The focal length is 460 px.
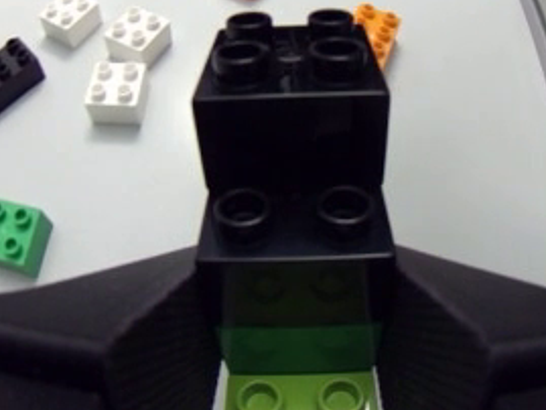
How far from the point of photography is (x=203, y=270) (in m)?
0.079

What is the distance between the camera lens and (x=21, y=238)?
20.3 centimetres

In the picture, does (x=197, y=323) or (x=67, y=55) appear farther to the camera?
(x=67, y=55)

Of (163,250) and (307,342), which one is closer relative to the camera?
(307,342)

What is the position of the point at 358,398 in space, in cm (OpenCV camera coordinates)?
(1.7, 4.1, 9.0)

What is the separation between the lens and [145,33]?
0.863 ft

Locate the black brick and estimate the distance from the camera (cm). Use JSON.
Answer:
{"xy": [291, 100], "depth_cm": 7.7}

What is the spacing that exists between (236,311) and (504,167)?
9.32 inches

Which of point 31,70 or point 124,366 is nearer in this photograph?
point 124,366

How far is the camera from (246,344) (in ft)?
0.292

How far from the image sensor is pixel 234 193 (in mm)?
83

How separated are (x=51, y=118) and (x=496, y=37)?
1.068 feet

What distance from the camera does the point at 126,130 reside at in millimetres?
255

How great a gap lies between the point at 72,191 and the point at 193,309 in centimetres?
18.7

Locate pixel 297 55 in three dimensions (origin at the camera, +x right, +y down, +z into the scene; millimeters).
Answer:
(5, -28, 84)

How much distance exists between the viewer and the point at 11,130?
9.81 inches

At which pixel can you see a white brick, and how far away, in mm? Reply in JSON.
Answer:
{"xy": [116, 94], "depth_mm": 242}

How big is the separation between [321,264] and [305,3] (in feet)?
0.934

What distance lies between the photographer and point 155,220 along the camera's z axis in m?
0.234
